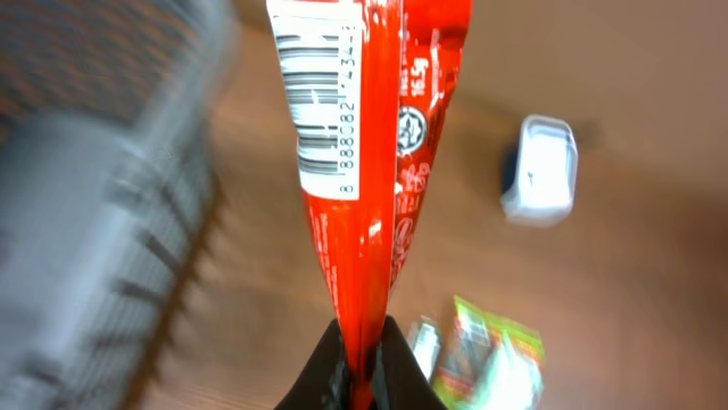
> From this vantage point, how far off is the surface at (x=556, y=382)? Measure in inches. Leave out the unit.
20.1
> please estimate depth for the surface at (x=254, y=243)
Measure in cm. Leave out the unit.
47.8
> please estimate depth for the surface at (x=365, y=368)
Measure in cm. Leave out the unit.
7.9
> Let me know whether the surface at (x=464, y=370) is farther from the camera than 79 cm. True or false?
False.
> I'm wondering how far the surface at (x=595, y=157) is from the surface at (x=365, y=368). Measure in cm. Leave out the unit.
72.8
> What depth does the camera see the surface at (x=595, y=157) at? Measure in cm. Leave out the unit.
66.3
